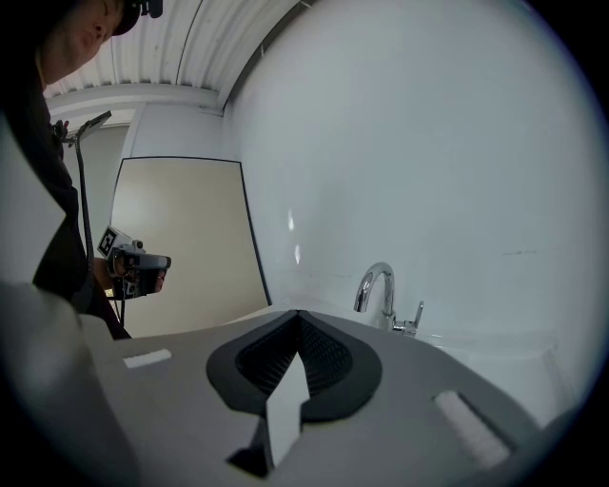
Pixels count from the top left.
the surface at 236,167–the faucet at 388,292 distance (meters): 1.265
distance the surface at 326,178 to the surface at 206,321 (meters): 0.965
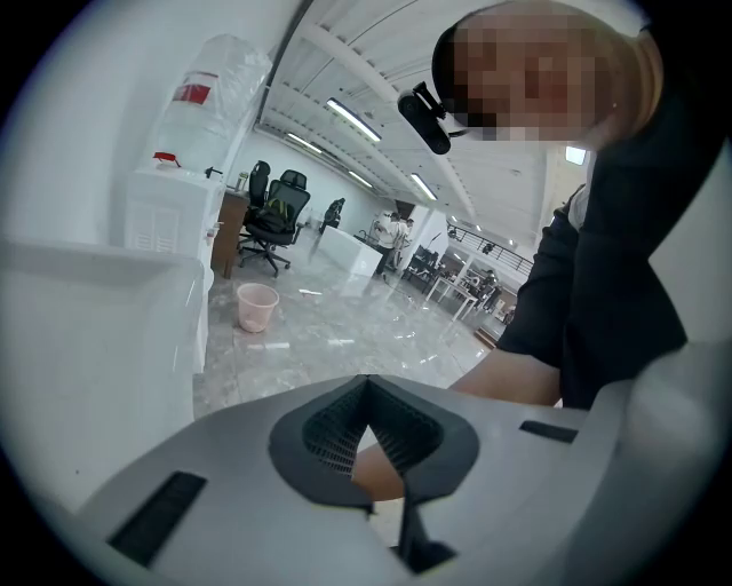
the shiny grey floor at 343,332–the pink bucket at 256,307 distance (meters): 0.837
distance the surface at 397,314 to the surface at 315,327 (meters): 1.575
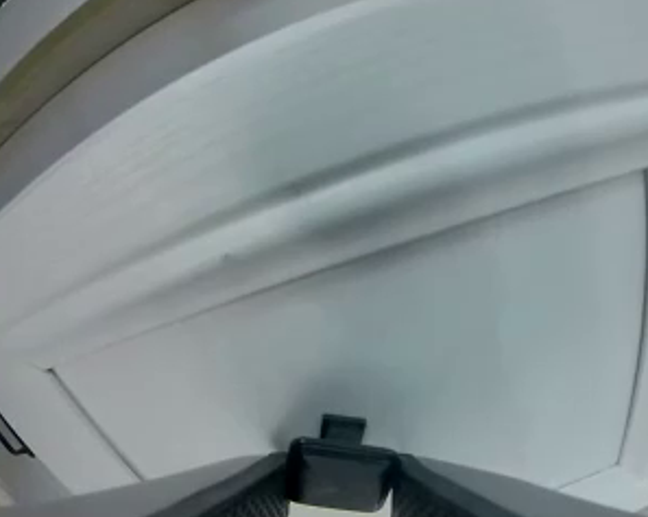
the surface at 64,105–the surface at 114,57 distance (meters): 0.042
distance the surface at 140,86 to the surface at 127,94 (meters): 0.009
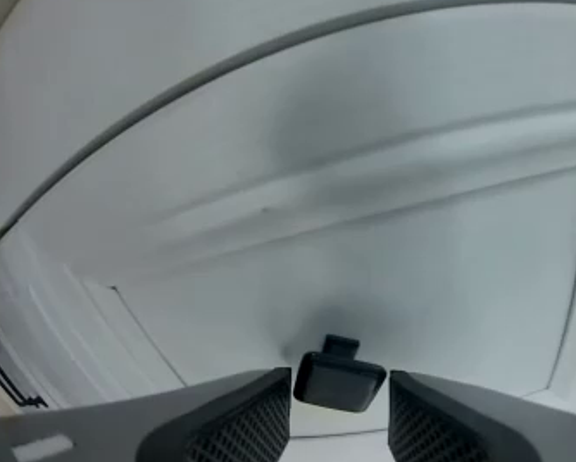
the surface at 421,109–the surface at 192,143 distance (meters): 0.075
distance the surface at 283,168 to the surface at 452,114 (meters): 0.058
